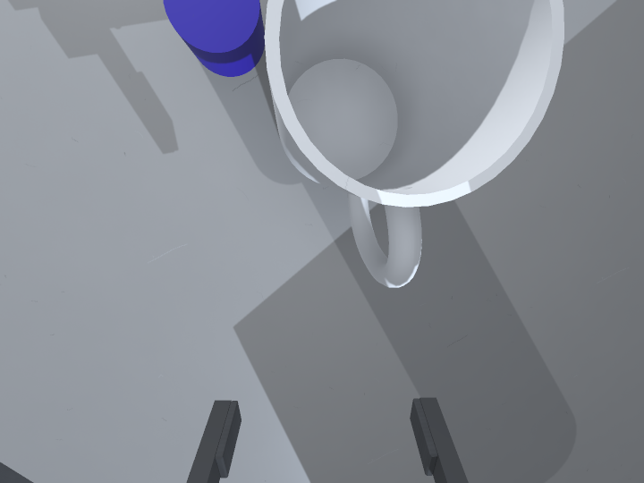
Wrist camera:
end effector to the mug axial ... 8.9 cm
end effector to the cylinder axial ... 7.3 cm
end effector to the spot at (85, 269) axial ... 7.1 cm
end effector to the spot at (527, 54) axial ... 1.5 cm
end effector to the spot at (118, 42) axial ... 10.0 cm
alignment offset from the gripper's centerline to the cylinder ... left by 4.2 cm, up by 12.7 cm
